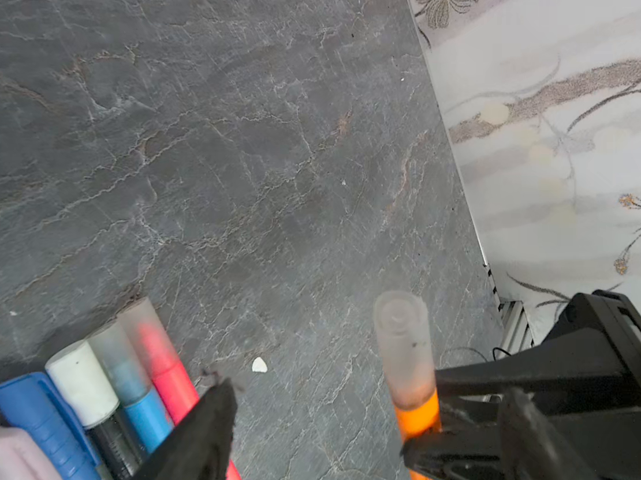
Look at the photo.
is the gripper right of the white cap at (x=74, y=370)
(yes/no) yes
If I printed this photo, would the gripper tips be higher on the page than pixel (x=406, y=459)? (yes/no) Yes.
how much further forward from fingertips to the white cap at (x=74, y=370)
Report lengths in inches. Still 2.0 in.
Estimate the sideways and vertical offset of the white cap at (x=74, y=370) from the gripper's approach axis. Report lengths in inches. It's 4.9 in left and 2.1 in down.
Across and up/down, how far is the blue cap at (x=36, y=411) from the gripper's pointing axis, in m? You'd move 0.131 m left and 0.058 m down.
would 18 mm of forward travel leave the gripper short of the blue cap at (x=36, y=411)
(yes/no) yes
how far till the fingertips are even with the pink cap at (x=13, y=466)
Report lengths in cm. 2.3 cm in the pointing direction.
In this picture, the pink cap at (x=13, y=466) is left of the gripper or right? Going by the photo, left.
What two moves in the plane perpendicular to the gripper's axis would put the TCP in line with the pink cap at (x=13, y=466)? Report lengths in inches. You'd move 5.2 in left and 2.7 in down.
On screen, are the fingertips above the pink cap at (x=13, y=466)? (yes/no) Yes.
